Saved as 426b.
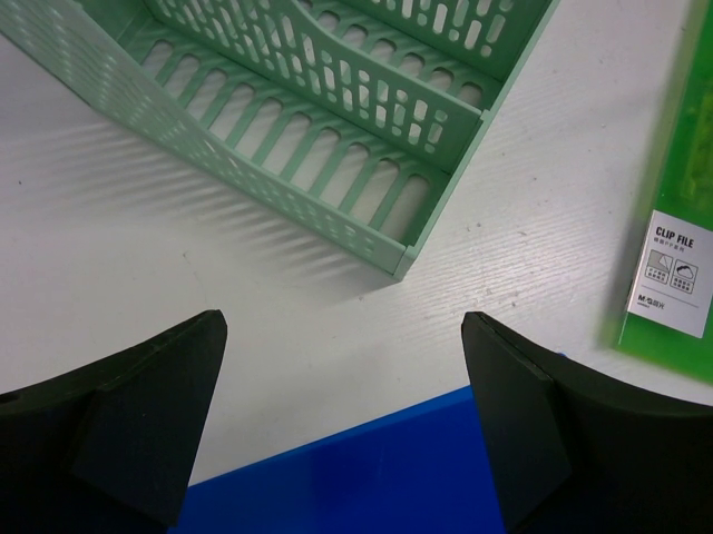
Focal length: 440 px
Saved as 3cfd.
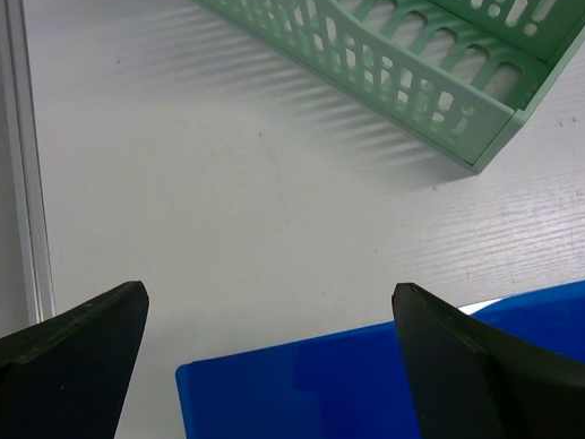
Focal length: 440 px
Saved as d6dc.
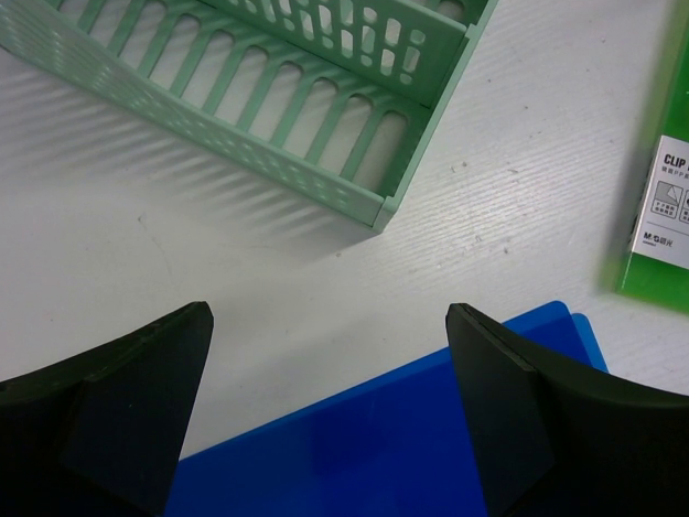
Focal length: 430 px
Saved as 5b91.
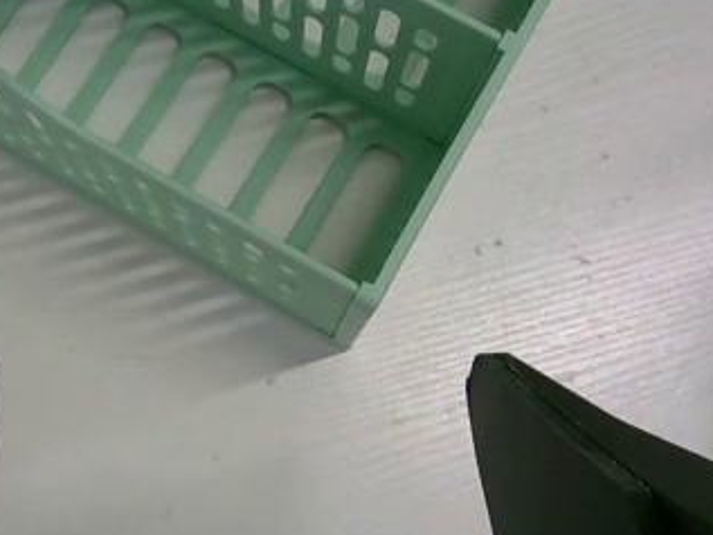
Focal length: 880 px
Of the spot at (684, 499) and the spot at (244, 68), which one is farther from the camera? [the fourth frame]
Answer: The spot at (244, 68)
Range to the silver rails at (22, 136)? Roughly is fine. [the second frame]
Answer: 35 cm
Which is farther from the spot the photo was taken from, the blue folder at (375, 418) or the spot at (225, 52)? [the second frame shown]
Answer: The spot at (225, 52)
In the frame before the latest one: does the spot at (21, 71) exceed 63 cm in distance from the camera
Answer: No
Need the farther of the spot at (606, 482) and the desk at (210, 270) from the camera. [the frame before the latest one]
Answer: The desk at (210, 270)
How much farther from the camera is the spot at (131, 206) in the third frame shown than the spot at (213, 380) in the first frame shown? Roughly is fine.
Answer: 12 cm
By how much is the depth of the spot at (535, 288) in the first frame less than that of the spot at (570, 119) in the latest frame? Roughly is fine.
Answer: 4 cm
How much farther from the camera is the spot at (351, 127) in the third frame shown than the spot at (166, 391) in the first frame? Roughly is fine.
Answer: 15 cm
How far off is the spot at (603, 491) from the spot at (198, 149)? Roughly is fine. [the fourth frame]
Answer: 24 cm
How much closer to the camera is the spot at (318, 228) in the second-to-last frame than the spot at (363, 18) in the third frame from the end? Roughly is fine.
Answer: 5 cm
